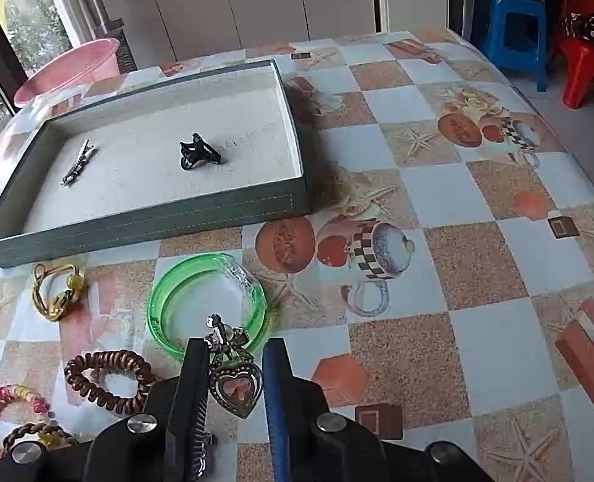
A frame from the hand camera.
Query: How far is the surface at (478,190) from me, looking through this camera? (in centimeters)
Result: 27.6 cm
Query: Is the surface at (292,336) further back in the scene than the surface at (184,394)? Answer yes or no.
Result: yes
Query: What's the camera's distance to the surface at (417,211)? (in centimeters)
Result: 26.8 cm
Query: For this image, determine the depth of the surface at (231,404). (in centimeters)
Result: 11.7 cm
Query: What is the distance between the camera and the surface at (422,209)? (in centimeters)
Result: 26.8 cm
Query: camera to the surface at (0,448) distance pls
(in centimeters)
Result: 16.7 cm
